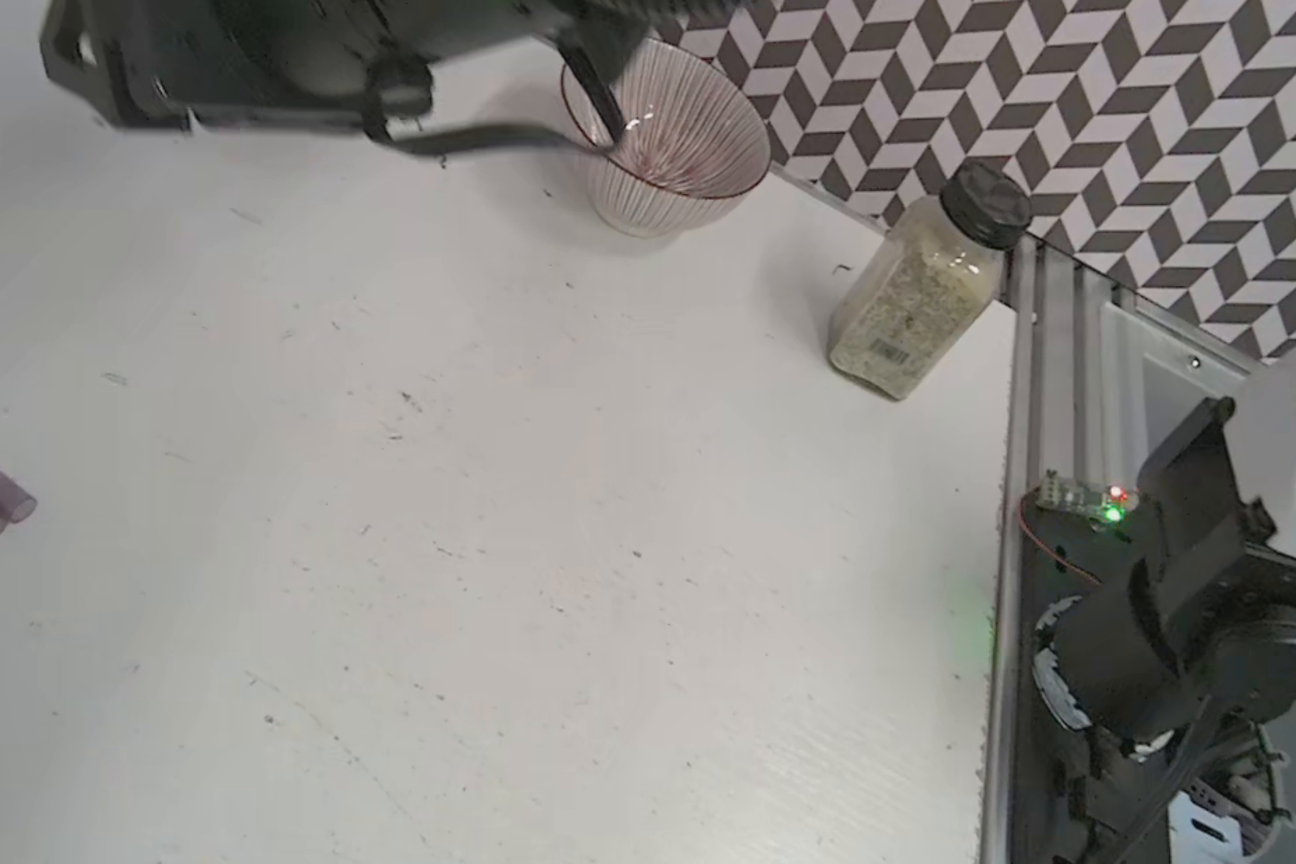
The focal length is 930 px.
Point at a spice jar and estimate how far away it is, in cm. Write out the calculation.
Position in the image: (936, 277)
Edges: (881, 244), (980, 311)
Apparent span = sqrt((980 - 881)^2 + (311 - 244)^2) = 120 px
Physical span: about 5.7 cm
Distance from the camera = focal length * physical span / apparent span = 930 * 5.7 / 120 = 44.2 cm
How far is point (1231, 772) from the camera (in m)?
0.427
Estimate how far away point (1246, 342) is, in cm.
65.2
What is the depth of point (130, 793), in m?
0.289
